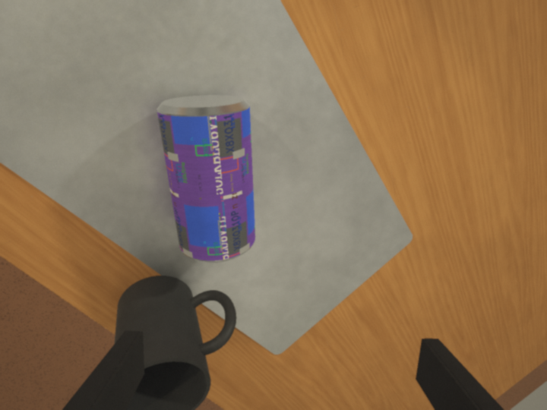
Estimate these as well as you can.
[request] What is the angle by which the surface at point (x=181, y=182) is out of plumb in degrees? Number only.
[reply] 42
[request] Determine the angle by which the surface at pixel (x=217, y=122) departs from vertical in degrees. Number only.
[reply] 85
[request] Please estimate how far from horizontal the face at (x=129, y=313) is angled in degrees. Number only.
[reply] 90
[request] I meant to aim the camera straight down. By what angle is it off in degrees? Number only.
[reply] 32
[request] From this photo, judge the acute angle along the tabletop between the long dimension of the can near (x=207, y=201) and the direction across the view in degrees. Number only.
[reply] 89
